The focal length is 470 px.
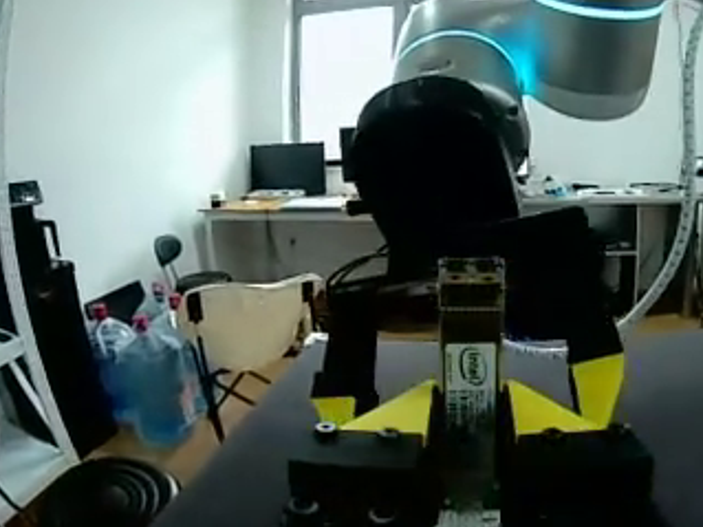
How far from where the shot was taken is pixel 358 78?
3.147 meters

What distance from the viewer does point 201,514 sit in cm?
36.1

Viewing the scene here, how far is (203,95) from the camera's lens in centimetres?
282.7

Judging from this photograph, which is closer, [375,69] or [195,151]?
[195,151]

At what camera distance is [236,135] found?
3234 mm

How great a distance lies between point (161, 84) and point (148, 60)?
17.9 centimetres

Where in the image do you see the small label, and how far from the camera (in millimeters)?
[470, 373], 106 millimeters

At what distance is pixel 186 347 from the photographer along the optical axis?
5.795 ft

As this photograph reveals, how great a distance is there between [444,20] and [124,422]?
196.5 cm

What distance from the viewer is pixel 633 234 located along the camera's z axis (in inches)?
91.96

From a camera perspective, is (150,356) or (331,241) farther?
(331,241)

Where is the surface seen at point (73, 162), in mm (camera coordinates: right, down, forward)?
(-1394, -428, 1944)

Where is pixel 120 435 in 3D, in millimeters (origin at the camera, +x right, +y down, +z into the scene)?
(-1019, 731, 1706)

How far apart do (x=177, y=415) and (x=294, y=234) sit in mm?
1828

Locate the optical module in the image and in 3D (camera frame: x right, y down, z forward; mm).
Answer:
[470,298], at (27, 8, 105)

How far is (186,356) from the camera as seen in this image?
1.759m

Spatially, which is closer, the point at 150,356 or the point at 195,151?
the point at 150,356

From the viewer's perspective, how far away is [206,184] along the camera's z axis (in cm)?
295.1

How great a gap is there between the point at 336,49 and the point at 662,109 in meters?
2.339
